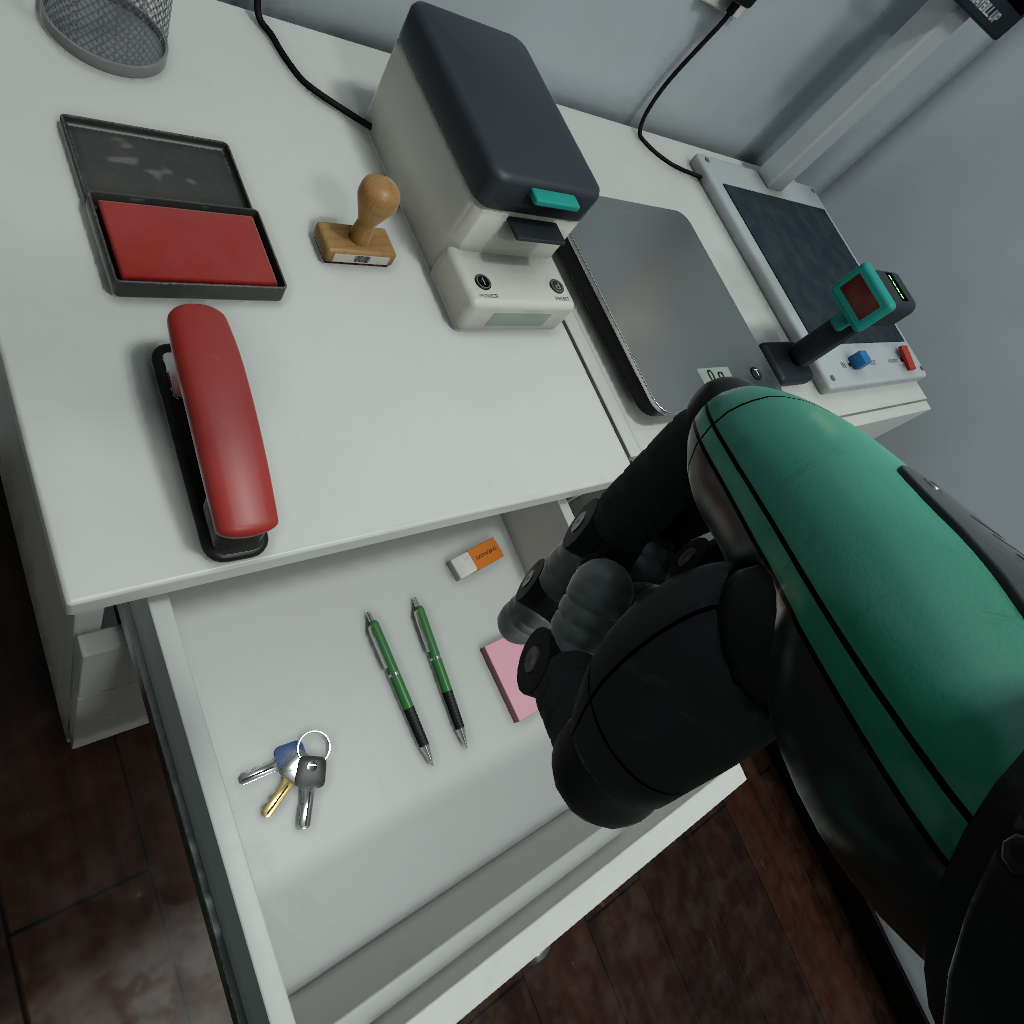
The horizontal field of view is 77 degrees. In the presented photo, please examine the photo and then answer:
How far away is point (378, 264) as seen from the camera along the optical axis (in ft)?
1.767

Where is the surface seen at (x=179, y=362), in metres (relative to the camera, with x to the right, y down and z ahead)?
(-0.184, -0.083, 0.356)

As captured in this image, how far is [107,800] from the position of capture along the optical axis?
0.939 metres

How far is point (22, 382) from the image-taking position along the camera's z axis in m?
0.359

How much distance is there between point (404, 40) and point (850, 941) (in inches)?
80.20

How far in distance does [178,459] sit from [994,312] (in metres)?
1.398

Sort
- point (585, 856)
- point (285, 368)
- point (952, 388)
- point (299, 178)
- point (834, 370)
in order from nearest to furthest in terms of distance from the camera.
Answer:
point (285, 368) < point (585, 856) < point (299, 178) < point (834, 370) < point (952, 388)

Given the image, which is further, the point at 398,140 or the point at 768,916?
the point at 768,916

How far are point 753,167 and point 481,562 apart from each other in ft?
3.122

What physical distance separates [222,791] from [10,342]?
11.23 inches

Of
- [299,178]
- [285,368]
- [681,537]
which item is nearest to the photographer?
[681,537]

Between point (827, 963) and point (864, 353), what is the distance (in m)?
1.456

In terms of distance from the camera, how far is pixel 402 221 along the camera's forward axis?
58.5 cm

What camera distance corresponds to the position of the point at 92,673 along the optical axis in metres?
0.531

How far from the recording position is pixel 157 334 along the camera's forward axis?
1.358ft

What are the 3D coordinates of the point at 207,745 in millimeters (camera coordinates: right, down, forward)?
(-182, 140, 384)

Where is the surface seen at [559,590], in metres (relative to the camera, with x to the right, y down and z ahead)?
(0.013, 0.021, 0.171)

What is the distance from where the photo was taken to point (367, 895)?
0.480m

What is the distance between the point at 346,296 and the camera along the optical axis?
51.3 cm

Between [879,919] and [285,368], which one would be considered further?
[879,919]

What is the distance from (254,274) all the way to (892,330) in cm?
108.0

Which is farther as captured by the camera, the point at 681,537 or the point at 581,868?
the point at 581,868

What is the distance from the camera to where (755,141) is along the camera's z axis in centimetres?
111.6
